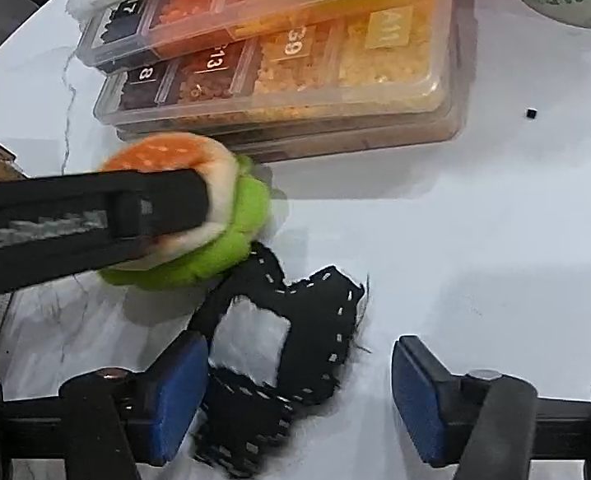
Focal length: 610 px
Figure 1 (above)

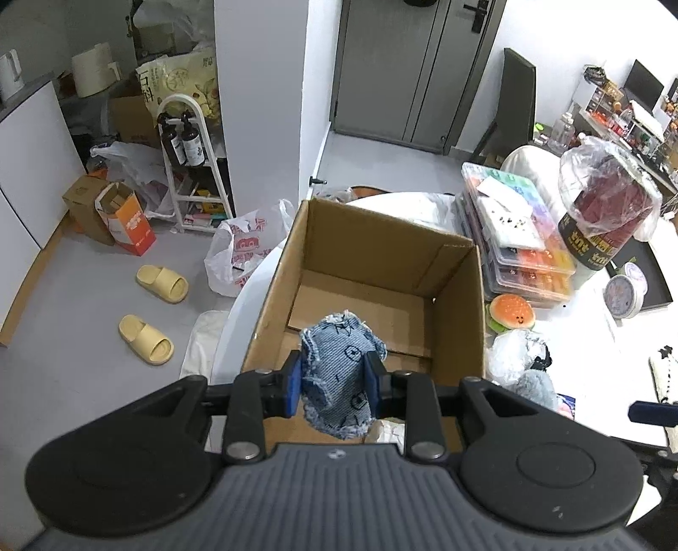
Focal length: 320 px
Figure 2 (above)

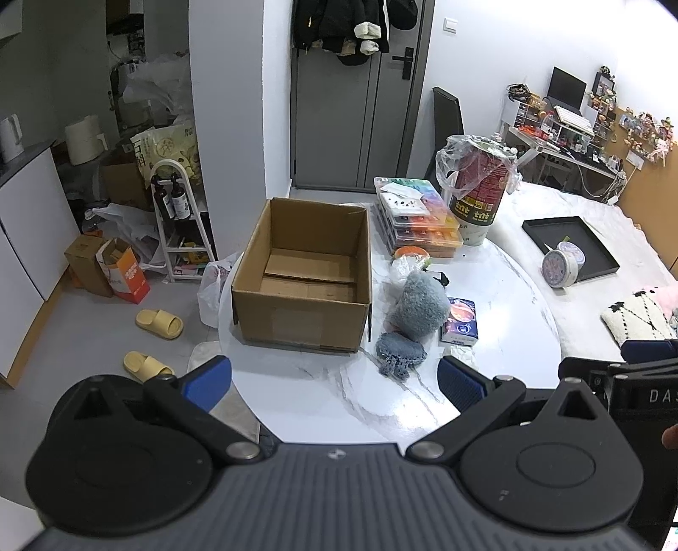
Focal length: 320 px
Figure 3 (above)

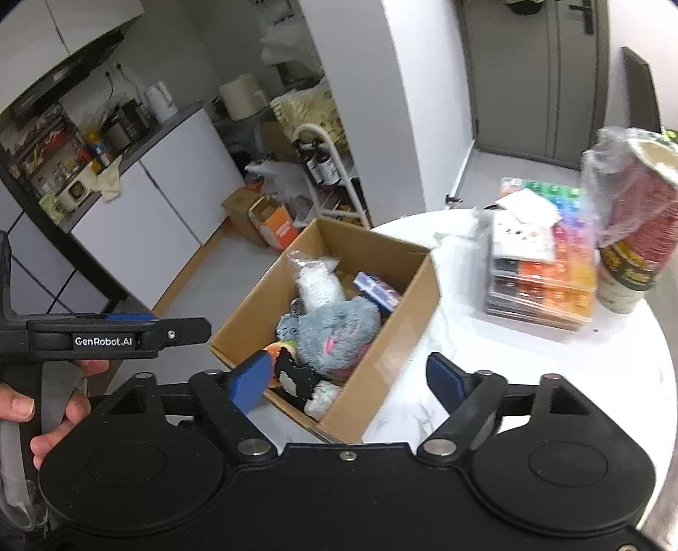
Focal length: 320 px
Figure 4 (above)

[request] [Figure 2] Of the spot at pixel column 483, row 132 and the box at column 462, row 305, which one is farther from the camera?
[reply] The spot at pixel column 483, row 132
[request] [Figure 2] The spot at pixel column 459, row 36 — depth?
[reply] 115.3cm
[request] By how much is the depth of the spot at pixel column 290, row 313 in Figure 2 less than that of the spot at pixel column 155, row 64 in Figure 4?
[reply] 111.9cm
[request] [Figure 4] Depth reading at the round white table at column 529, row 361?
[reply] 30.2cm
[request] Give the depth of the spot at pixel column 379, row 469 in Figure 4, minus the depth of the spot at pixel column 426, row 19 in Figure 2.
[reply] -106.7cm
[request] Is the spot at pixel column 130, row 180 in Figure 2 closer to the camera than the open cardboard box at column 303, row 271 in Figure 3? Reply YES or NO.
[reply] NO
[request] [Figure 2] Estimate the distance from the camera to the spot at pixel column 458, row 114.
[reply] 154.8cm
